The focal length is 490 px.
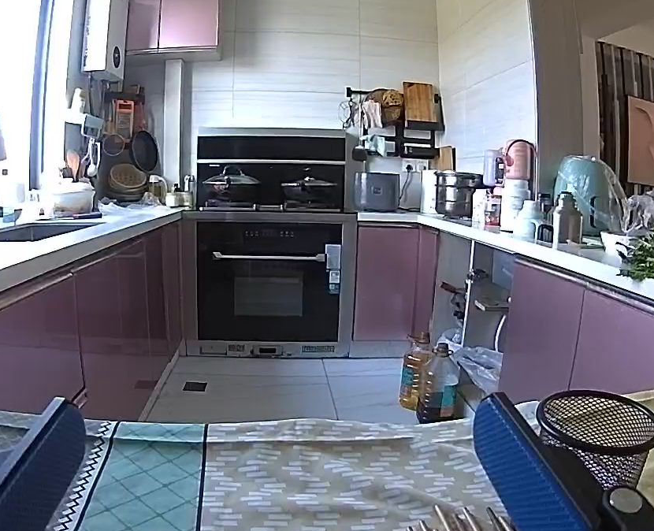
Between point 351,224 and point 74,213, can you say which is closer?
point 74,213

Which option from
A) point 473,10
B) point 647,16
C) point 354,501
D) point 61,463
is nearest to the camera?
point 61,463

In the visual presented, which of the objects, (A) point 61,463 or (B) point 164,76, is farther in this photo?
(B) point 164,76

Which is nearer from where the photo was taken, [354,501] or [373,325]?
[354,501]

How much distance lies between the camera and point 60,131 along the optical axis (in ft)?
6.764

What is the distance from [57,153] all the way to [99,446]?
7.110 feet

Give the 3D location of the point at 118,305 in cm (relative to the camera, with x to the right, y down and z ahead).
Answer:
(-66.4, 12.9, 145.1)

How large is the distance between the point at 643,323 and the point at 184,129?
8.724 ft

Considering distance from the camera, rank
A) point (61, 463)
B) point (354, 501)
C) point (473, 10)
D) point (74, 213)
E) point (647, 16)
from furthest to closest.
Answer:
point (647, 16) → point (473, 10) → point (74, 213) → point (354, 501) → point (61, 463)

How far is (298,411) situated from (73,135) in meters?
1.700

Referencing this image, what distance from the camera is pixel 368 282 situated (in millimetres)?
2577

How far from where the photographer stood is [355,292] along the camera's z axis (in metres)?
2.581

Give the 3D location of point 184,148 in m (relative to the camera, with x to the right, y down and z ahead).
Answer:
(-0.862, -0.720, 2.827)

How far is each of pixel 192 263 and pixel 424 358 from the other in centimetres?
125.7

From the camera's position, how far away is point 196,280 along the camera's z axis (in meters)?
2.456

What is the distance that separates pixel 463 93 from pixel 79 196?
212.9 cm

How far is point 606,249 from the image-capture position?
4.064ft

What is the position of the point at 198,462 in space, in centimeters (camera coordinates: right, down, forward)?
(-10.2, 16.3, 36.6)

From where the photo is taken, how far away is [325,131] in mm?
2844

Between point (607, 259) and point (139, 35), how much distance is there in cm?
263.0

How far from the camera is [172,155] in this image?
2.813 meters

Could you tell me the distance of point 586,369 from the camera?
106.3 cm

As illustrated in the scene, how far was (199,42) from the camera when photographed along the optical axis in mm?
2522
